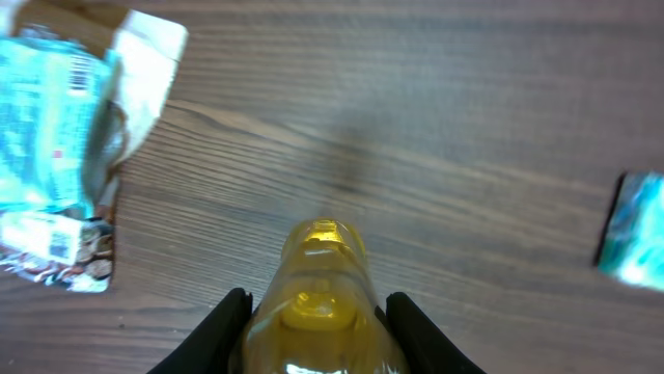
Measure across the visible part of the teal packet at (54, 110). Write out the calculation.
True size ~ 12.2 cm
Endpoints: (48, 211), (59, 41)
Size in the image = sqrt((59 - 48)**2 + (211 - 41)**2) = 170 px
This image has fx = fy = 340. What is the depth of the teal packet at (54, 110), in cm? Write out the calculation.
Distance from the camera = focal length * true size / size in the image = 340 * 12.2 / 170 = 24.4 cm
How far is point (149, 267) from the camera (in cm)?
28.1
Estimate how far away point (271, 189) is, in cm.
26.6
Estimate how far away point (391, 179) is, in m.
0.259
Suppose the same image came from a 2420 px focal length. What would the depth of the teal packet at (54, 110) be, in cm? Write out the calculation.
Distance from the camera = focal length * true size / size in the image = 2420 * 12.2 / 170 = 173.7 cm
